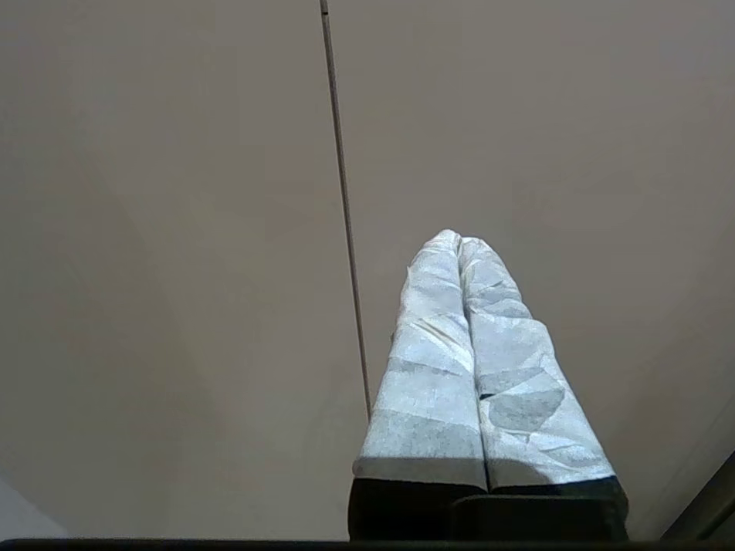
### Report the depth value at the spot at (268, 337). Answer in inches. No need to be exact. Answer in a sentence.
The range from the camera to the spot at (268, 337) is 21 inches.

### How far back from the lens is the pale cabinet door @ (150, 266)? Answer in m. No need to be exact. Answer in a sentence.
The distance between the lens and the pale cabinet door @ (150, 266) is 0.47 metres.

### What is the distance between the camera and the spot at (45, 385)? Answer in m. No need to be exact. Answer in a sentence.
The z-distance from the camera to the spot at (45, 385) is 0.55 metres.

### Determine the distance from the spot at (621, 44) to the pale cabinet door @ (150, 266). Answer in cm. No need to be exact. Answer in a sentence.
A straight line from the spot at (621, 44) to the pale cabinet door @ (150, 266) would be 43 centimetres long.

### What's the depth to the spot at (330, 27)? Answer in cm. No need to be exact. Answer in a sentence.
In this image, the depth of the spot at (330, 27) is roughly 36 centimetres.

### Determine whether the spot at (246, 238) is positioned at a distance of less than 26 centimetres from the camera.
No.

